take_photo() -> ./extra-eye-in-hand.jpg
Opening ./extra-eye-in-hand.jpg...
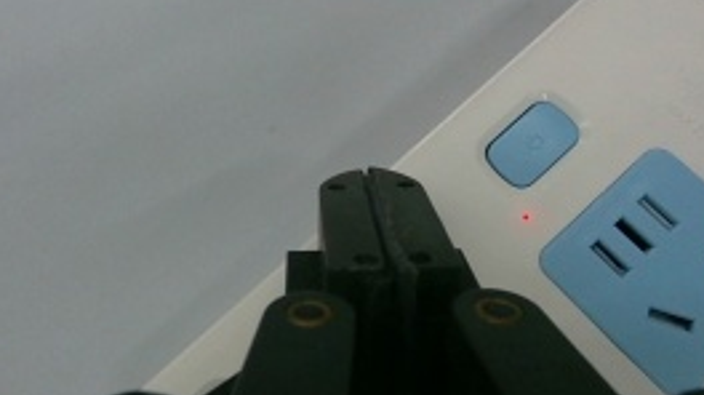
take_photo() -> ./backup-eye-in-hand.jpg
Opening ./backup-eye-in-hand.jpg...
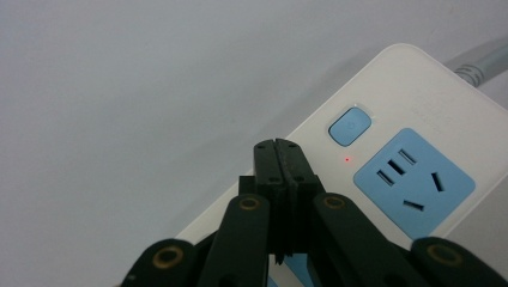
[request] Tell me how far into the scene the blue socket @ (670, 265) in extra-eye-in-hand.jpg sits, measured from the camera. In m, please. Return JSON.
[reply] {"value_m": 0.107}
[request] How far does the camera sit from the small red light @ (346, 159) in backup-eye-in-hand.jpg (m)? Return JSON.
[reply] {"value_m": 0.111}
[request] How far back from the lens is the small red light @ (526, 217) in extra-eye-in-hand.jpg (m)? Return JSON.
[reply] {"value_m": 0.112}
